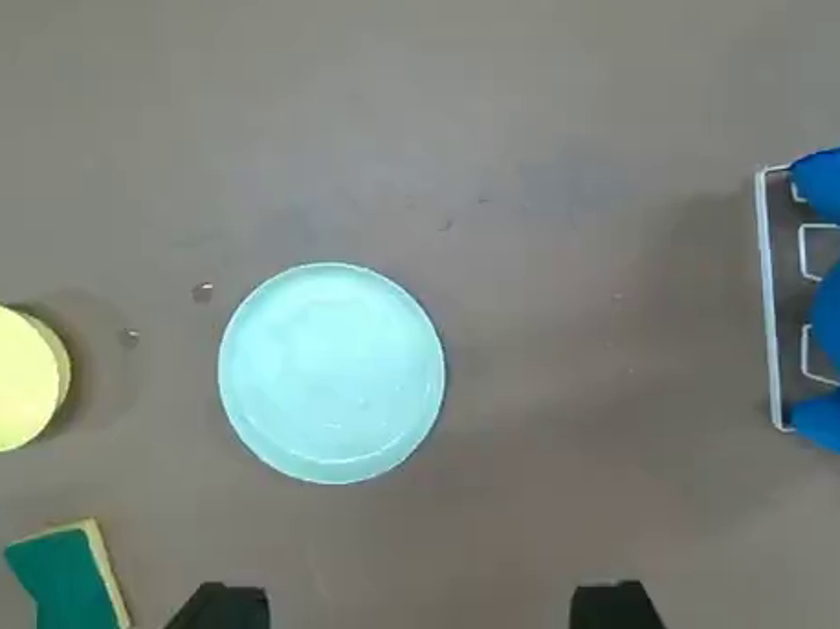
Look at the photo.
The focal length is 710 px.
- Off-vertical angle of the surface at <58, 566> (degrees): 88
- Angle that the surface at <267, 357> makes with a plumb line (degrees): 83
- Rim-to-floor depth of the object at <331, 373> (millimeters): 14
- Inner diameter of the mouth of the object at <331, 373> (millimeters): 171
